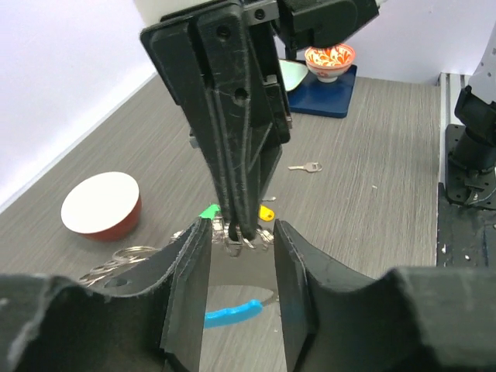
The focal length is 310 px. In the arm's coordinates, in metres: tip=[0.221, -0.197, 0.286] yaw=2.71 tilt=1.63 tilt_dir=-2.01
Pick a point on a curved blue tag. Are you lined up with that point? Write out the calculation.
Curved blue tag: at (231, 315)
Spot straight below the gripper: (272, 364)
Gap right in the image ≈ -0.026 m
Gap up in the image ≈ 0.007 m
Image right, in the arm's axes = (cos(yaw), sin(yaw)) = (cos(2.71), sin(2.71)) = (-0.908, 0.418)
Image up, in the arm's axes = (-sin(yaw), cos(yaw)) = (-0.418, -0.908)
Move = gap right * image right + gap up * image up = -0.026 * (-0.908, 0.418) + 0.007 * (-0.418, -0.908) = (0.021, -0.017) m
New position = tip + move = (0.221, -0.197) + (0.021, -0.017) = (0.242, -0.214) m
Length of the move = sqrt(0.021^2 + (-0.017)^2) = 0.027 m
Lined up (within 0.02 m)? 0.027 >= 0.02, so no
